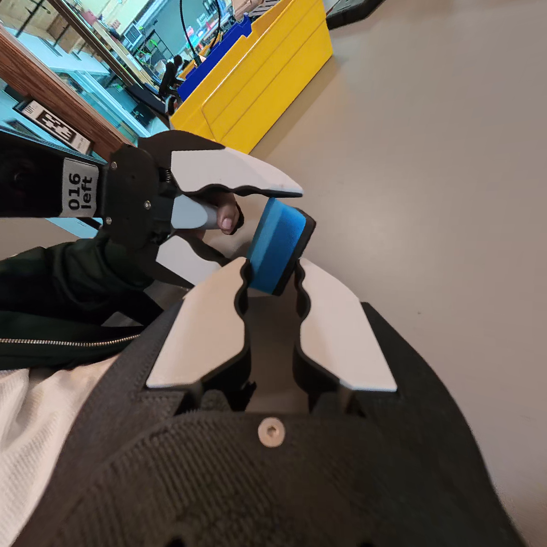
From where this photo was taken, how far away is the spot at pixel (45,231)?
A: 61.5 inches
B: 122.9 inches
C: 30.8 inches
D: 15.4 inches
B

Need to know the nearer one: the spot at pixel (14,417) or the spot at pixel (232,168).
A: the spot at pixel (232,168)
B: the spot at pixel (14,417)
A

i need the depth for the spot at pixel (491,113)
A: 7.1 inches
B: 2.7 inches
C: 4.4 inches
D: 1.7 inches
A

